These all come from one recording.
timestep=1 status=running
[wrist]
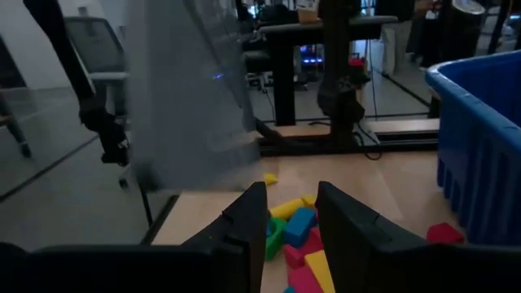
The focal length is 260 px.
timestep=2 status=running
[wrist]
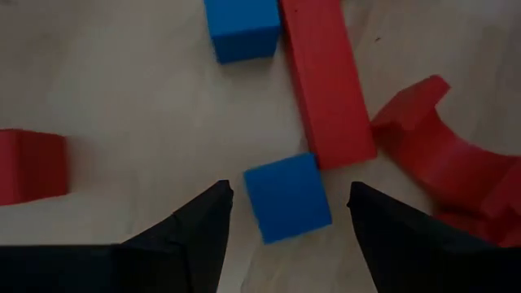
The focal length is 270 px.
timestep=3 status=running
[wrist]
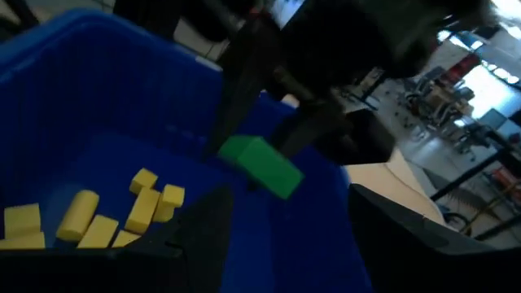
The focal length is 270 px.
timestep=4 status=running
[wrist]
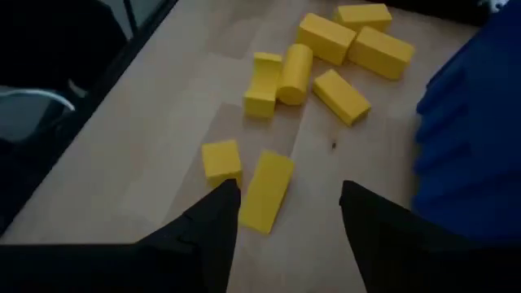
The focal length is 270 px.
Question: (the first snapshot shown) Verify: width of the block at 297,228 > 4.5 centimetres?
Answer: No

